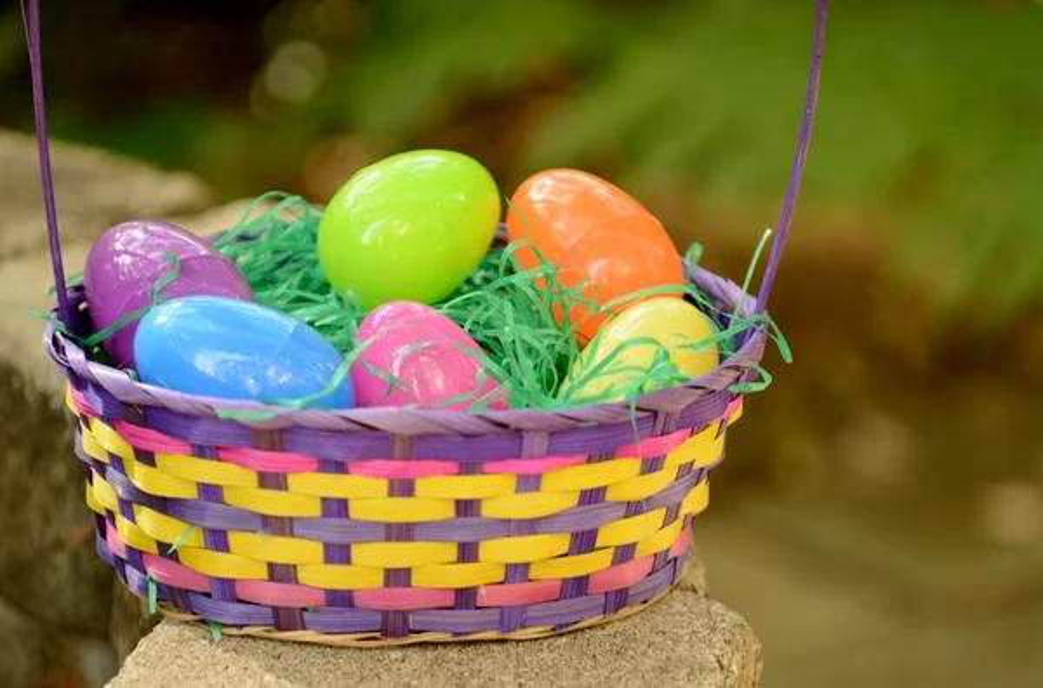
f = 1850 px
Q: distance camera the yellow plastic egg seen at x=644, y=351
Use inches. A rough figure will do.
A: 19 in
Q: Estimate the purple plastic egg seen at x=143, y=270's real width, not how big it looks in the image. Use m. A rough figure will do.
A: 0.04 m
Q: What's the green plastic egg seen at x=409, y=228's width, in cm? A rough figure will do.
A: 4 cm
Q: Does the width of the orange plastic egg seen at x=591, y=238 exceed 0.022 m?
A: yes
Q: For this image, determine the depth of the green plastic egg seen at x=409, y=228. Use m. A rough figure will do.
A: 0.54 m
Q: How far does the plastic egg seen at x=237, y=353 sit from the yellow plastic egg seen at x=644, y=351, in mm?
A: 107 mm
